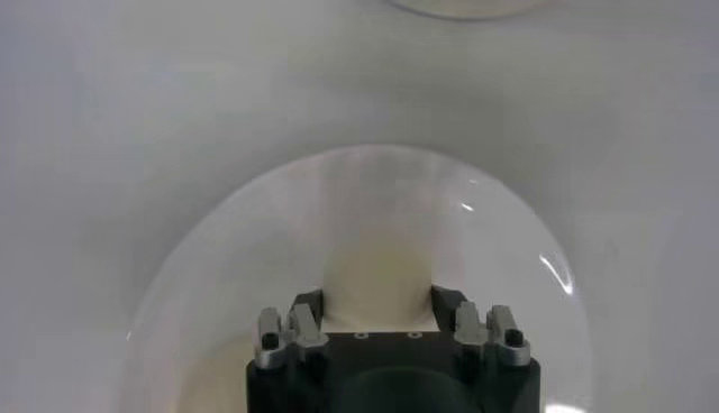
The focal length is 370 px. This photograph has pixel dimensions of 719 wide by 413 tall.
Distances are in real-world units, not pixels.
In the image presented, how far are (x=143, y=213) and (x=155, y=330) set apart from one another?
0.07m

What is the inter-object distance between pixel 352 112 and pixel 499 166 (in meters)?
0.12

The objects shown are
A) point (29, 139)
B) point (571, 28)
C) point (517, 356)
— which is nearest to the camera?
point (517, 356)

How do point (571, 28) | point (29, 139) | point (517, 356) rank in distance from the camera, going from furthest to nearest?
1. point (571, 28)
2. point (29, 139)
3. point (517, 356)

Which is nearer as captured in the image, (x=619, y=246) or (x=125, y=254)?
(x=125, y=254)

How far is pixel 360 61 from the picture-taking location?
9.93 inches

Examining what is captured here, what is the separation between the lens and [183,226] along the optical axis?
231mm

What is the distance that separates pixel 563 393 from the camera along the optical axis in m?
0.27

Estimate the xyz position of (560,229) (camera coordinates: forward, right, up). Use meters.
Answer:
(0.288, 0.154, -0.013)

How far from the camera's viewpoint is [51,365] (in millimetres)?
218

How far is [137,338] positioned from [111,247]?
0.06 m

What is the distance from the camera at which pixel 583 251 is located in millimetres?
292

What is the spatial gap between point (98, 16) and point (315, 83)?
0.13 meters

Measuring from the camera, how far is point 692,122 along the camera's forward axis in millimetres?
312

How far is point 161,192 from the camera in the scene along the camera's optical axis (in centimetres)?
22.8

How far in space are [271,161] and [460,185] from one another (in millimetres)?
123

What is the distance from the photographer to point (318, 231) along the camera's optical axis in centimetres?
23.4

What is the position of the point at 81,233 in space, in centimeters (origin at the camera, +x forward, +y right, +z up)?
(22.0, -16.9, -1.2)

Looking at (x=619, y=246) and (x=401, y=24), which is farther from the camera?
(x=619, y=246)

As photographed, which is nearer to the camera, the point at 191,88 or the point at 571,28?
the point at 191,88

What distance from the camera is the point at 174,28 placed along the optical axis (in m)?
0.23

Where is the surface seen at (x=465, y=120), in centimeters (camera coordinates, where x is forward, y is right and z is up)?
(26.9, 7.5, 6.8)

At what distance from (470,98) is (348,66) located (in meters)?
0.09
